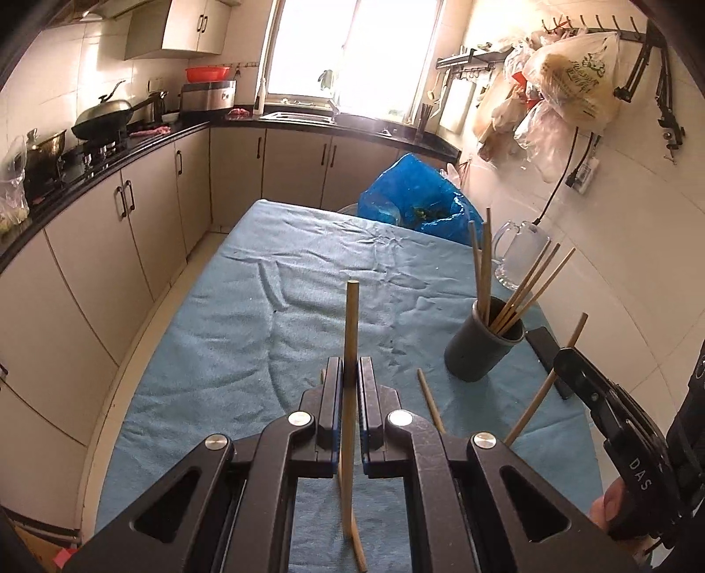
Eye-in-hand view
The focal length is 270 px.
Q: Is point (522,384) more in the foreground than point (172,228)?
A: Yes
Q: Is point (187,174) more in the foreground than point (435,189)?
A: No
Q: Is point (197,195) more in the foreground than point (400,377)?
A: No
